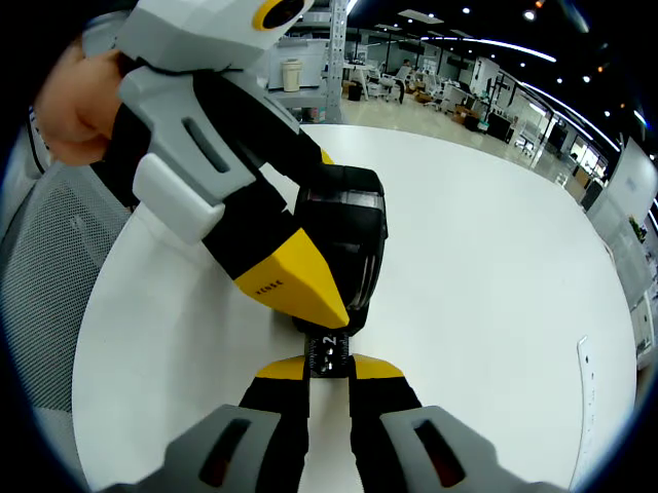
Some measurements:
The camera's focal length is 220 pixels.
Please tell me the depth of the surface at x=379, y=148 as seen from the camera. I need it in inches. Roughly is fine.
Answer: The distance from the camera to the surface at x=379, y=148 is 12 inches.
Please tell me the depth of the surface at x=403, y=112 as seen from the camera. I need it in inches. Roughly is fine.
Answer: The distance from the camera to the surface at x=403, y=112 is 119 inches.
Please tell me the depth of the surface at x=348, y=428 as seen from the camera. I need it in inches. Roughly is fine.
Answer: The distance from the camera to the surface at x=348, y=428 is 4 inches.
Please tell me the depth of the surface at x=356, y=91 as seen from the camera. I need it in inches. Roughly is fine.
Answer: The distance from the camera to the surface at x=356, y=91 is 124 inches.
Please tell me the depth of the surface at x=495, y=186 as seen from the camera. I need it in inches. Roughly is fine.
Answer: The distance from the camera to the surface at x=495, y=186 is 11 inches.
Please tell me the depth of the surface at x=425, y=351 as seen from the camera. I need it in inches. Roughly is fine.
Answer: The distance from the camera to the surface at x=425, y=351 is 5 inches.
